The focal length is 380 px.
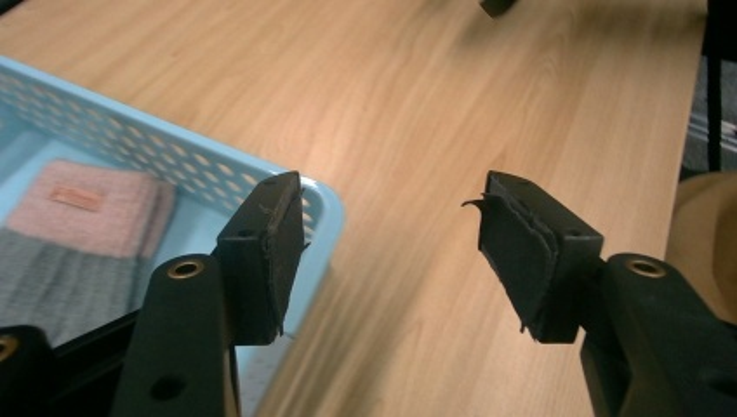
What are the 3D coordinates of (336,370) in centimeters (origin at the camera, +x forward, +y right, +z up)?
(21.3, -1.8, -9.2)

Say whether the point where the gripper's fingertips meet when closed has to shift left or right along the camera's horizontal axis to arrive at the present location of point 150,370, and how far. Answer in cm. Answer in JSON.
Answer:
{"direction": "left", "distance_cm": 3.4}

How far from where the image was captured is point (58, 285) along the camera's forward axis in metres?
0.209

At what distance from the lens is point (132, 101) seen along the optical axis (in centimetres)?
30.9

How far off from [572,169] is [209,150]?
24.9 centimetres

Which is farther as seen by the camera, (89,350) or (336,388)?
(336,388)

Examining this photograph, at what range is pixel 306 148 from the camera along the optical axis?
0.286 meters

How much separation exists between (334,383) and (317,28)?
303 mm

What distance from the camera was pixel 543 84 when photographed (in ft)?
1.051

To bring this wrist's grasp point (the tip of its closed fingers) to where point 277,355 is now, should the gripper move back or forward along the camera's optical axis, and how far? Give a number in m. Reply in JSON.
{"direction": "forward", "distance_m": 0.030}

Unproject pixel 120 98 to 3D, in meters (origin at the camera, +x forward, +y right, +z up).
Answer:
(0.312, -0.206, 0.092)

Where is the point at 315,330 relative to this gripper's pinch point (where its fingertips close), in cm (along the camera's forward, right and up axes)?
(11.5, -3.6, -7.7)

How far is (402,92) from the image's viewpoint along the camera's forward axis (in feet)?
1.030

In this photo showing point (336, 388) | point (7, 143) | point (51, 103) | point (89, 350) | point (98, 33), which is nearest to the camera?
point (89, 350)

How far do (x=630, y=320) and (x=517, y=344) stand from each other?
0.589ft

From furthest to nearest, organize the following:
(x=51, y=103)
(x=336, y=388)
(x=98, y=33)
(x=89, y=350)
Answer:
1. (x=98, y=33)
2. (x=51, y=103)
3. (x=336, y=388)
4. (x=89, y=350)

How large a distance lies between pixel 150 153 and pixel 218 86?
0.379ft

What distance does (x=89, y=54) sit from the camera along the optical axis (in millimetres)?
334

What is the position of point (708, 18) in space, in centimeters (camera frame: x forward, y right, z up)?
(37.1, 33.5, 18.8)

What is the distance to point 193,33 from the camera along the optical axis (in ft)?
1.143

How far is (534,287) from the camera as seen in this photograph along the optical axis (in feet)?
0.263

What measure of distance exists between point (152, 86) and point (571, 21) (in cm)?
38.8

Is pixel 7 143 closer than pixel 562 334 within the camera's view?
No

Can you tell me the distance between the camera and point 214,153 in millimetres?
186

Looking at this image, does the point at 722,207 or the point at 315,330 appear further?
the point at 722,207

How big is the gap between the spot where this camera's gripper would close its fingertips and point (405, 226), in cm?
15.1

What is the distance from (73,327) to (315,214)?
5.83 inches
